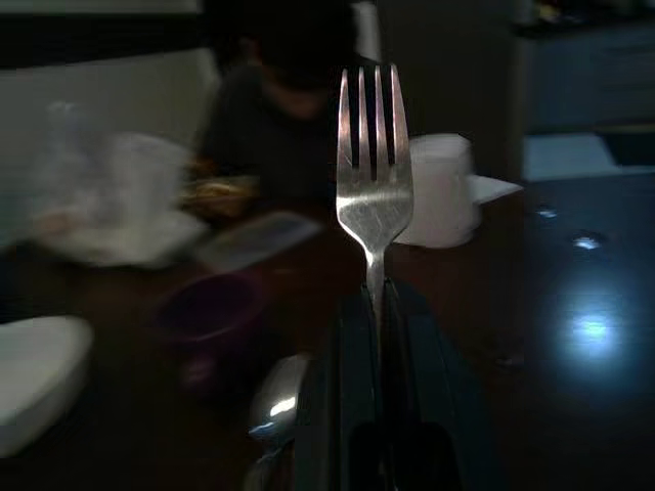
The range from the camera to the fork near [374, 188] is 12.3 centimeters.
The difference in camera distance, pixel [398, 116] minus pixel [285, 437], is -13.4 centimeters.
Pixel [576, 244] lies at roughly 44.5 centimeters from the camera.
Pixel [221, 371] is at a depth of 30.2 centimeters.
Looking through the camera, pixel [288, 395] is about 28.4 centimeters away.
